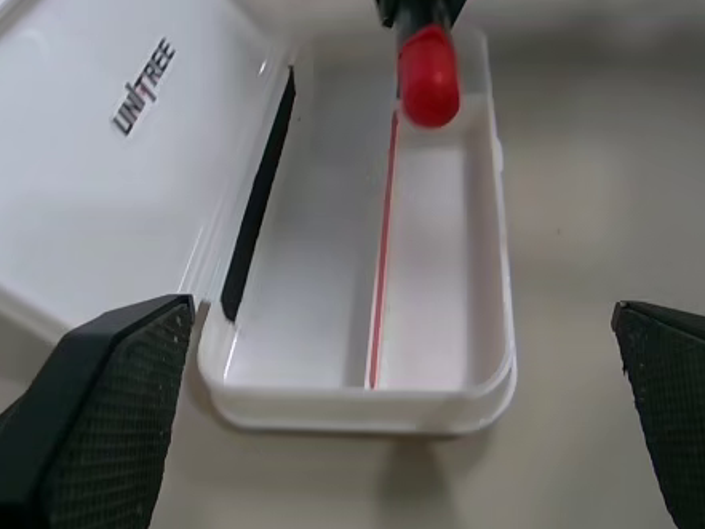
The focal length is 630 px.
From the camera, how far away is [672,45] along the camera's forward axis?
28.4cm

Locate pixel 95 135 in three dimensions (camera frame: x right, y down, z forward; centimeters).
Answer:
(-7.5, -3.8, 18.6)

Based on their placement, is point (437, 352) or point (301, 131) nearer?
point (437, 352)

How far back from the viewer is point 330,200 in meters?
0.227

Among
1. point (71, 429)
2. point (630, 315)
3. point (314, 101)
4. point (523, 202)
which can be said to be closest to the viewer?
point (71, 429)

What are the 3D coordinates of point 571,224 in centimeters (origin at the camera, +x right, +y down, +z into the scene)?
(7.4, -1.4, 21.3)

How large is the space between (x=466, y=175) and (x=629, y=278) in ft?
0.218

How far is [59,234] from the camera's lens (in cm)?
16.1

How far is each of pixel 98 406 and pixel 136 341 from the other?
0.013 meters

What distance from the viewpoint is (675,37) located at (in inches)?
11.33

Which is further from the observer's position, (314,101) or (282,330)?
(314,101)

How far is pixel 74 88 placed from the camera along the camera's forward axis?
18.8 cm

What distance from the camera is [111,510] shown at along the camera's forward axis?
0.070 metres

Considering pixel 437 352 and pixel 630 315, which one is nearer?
pixel 630 315

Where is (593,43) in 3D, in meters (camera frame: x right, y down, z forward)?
(0.111, -0.102, 0.290)

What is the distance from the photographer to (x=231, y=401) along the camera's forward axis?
0.532 ft

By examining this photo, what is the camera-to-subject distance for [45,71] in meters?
0.183

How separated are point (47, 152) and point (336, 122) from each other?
0.119 metres

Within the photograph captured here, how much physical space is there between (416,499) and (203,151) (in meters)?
0.134

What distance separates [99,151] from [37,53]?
0.033 meters

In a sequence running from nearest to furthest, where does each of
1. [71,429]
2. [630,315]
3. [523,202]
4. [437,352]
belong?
[71,429]
[630,315]
[437,352]
[523,202]

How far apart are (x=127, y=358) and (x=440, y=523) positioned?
104mm

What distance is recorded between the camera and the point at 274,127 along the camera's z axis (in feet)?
0.794
